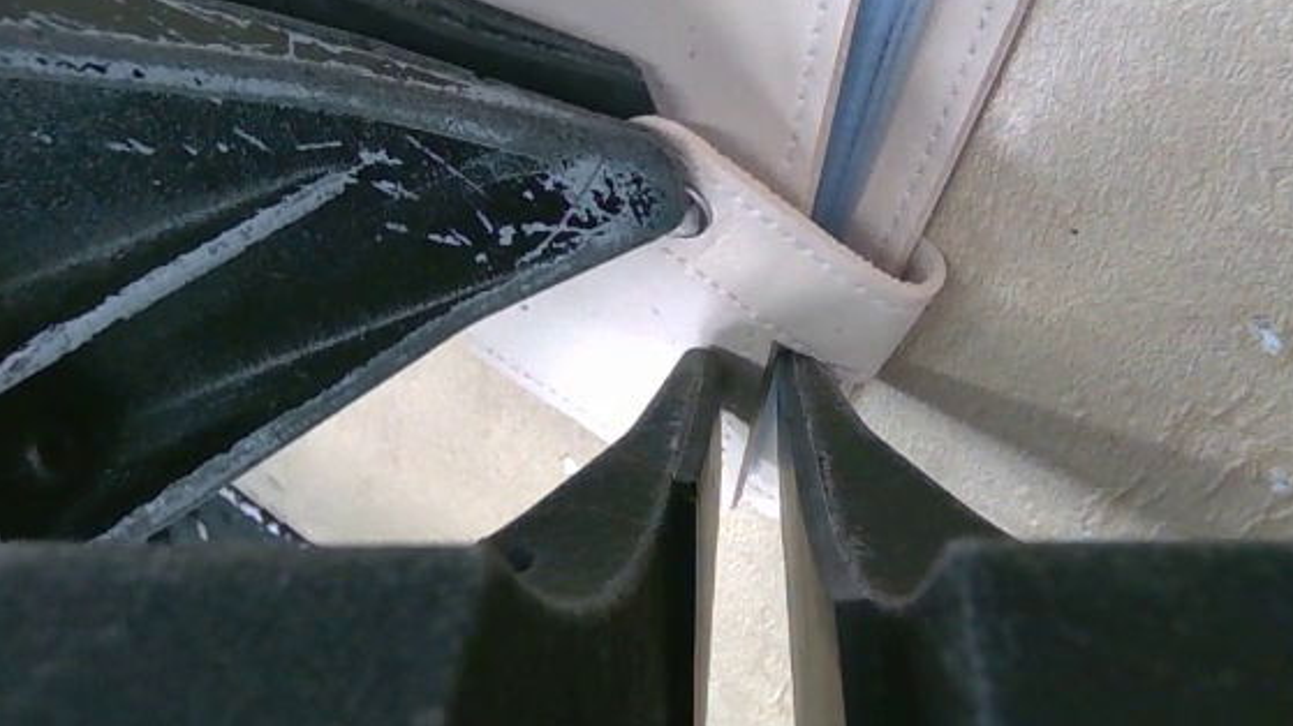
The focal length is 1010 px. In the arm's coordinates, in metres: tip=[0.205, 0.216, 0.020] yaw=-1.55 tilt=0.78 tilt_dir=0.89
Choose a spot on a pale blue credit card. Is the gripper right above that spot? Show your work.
Pale blue credit card: at (893, 5)
Where the gripper would land: (748, 366)
Offset right in the picture ≈ 0.016 m
Offset up in the picture ≈ 0.054 m
Picture right, in the arm's axes = (cos(yaw), sin(yaw)) = (cos(-1.55), sin(-1.55)) = (0.021, -1.000)
Picture up, in the arm's axes = (-sin(yaw), cos(yaw)) = (1.000, 0.021)
Move = offset right × picture right + offset up × picture up = 0.016 × (0.021, -1.000) + 0.054 × (1.000, 0.021) = (0.054, -0.015) m
Goal = tip + move = (0.205, 0.216) + (0.054, -0.015) = (0.259, 0.201) m
Distance to move = √(0.054² + (-0.015)²) = 0.056 m
Lined up (within 0.02 m)? 0.056 ≥ 0.02, so no
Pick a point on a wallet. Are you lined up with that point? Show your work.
Wallet: at (810, 5)
Where the gripper would land: (748, 366)
Offset right in the picture ≈ 0.012 m
Offset up in the picture ≈ 0.055 m
Picture right, in the arm's axes = (cos(yaw), sin(yaw)) = (cos(-1.55), sin(-1.55)) = (0.021, -1.000)
Picture up, in the arm's axes = (-sin(yaw), cos(yaw)) = (1.000, 0.021)
Move = offset right × picture right + offset up × picture up = 0.012 × (0.021, -1.000) + 0.055 × (1.000, 0.021) = (0.055, -0.011) m
Goal = tip + move = (0.205, 0.216) + (0.055, -0.011) = (0.260, 0.205) m
Distance to move = √(0.055² + (-0.011)²) = 0.056 m
Lined up (within 0.02 m)? 0.056 ≥ 0.02, so no
